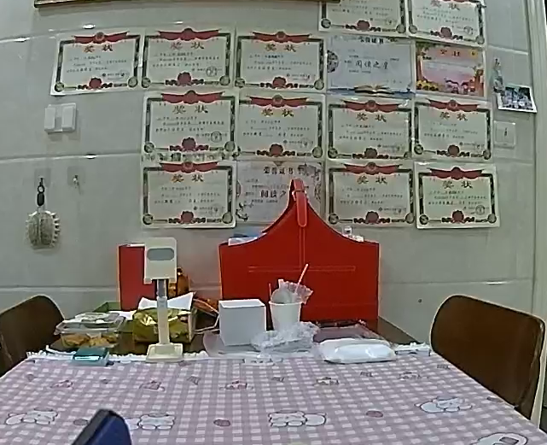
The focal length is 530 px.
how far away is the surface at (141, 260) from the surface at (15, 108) I get 0.67 m.
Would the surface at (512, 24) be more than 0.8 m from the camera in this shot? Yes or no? yes
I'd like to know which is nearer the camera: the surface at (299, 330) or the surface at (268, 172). Looks like the surface at (299, 330).
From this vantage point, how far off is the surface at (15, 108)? Estimated at 1.50 m.
